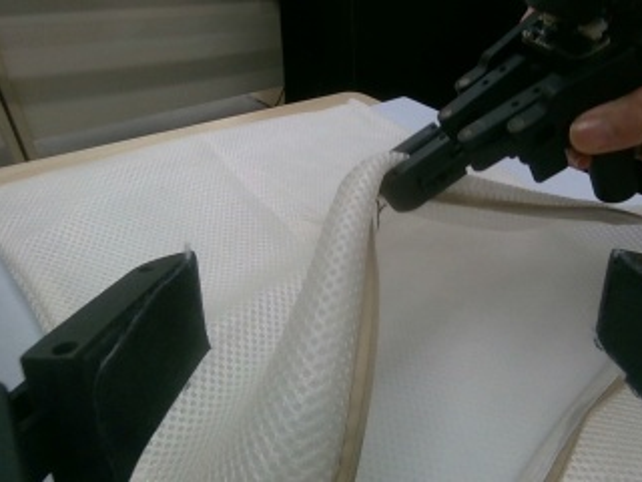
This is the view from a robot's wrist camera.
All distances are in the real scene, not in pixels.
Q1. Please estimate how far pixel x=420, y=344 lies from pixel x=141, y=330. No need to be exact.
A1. 0.20m

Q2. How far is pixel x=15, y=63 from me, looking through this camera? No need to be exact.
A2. 1.23m

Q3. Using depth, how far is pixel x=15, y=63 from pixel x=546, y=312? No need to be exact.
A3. 1.45m

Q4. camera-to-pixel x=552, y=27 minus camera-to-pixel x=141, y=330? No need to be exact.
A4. 0.11m

